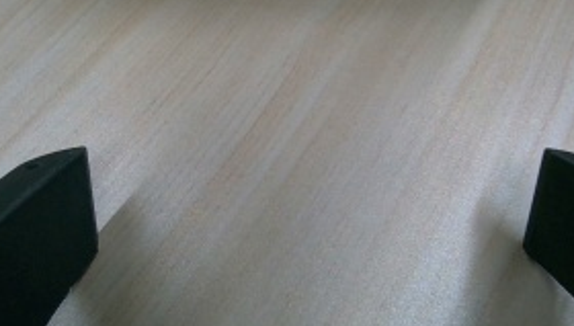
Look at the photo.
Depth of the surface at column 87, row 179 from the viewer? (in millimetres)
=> 80 mm
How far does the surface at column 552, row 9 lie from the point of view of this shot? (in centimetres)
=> 13 cm
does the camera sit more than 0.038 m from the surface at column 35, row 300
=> yes
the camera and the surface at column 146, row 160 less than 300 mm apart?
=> yes
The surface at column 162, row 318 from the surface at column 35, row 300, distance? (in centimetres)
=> 3 cm
